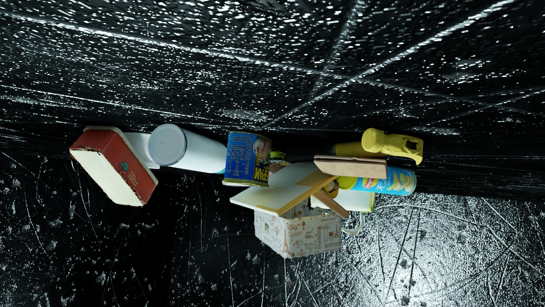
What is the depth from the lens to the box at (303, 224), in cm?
80.4
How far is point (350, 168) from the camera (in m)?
0.579
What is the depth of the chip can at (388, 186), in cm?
90.1
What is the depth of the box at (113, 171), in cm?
74.4
